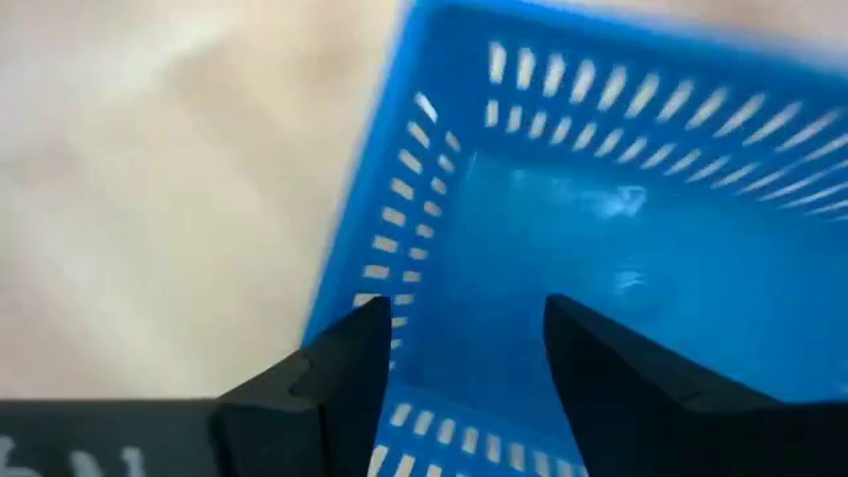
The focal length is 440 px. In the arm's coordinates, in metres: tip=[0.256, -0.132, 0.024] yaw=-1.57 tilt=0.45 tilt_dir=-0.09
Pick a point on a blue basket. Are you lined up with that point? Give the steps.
Blue basket: pixel (604, 159)
Spot straight below the gripper: (453, 305)
Offset right in the picture: about 0.049 m
Offset up in the picture: about 0.048 m
Picture right, in the arm's axes = (cos(yaw), sin(yaw)) = (cos(-1.57), sin(-1.57)) = (0.001, -1.000)
Picture up, in the arm's axes = (-sin(yaw), cos(yaw)) = (1.000, 0.001)
Move = offset right * picture right + offset up * picture up = 0.049 * (0.001, -1.000) + 0.048 * (1.000, 0.001) = (0.048, -0.049) m
New position = tip + move = (0.256, -0.132) + (0.048, -0.049) = (0.304, -0.181) m
Length of the move = sqrt(0.048^2 + (-0.049)^2) = 0.069 m
Lined up (within 0.02 m)? 0.069 >= 0.02, so no
